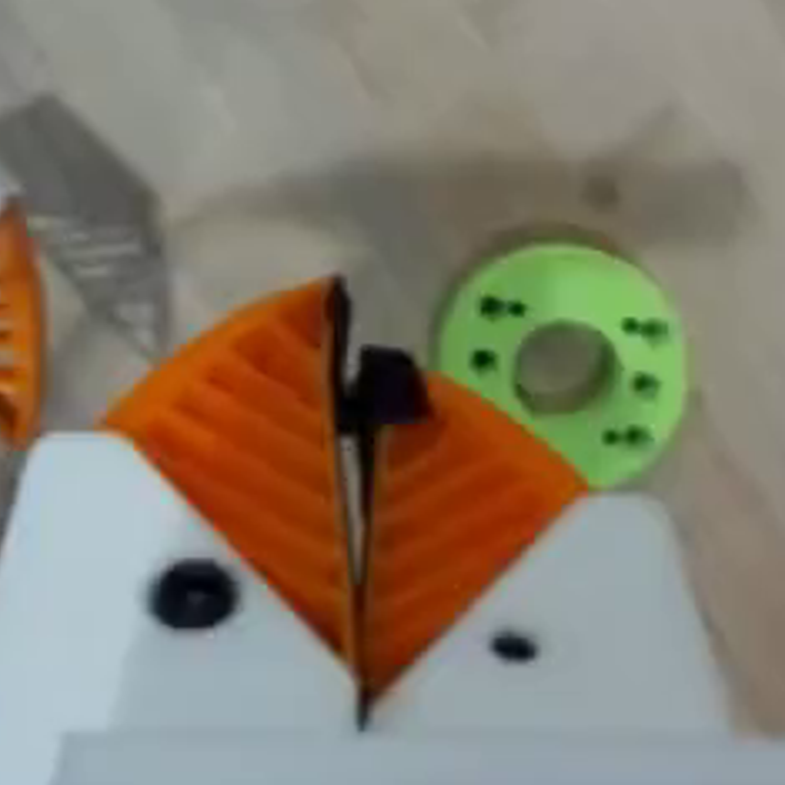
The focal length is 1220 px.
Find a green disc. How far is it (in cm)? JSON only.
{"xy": [562, 335], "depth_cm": 44.2}
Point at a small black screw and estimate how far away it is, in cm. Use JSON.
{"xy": [198, 589], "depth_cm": 14.4}
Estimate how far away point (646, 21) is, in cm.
43.2
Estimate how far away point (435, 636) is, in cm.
14.6
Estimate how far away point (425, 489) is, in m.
0.17
